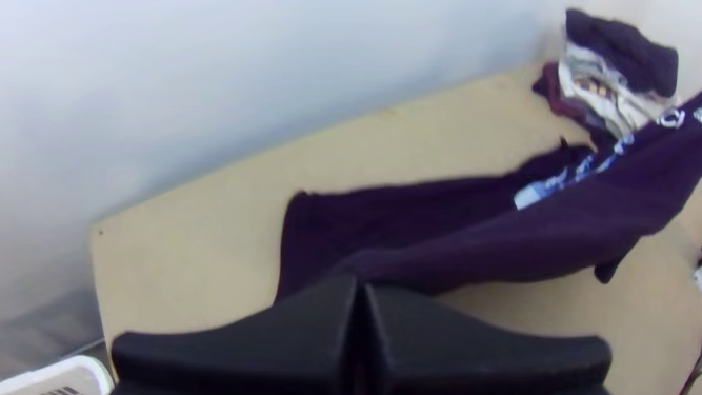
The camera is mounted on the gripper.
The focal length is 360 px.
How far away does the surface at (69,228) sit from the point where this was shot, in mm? 513 mm
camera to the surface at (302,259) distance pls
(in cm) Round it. 49 cm
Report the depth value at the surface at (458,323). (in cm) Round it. 6 cm
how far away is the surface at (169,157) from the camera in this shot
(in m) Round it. 0.56 m
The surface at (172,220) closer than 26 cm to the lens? no
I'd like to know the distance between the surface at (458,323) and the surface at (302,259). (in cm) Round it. 44 cm
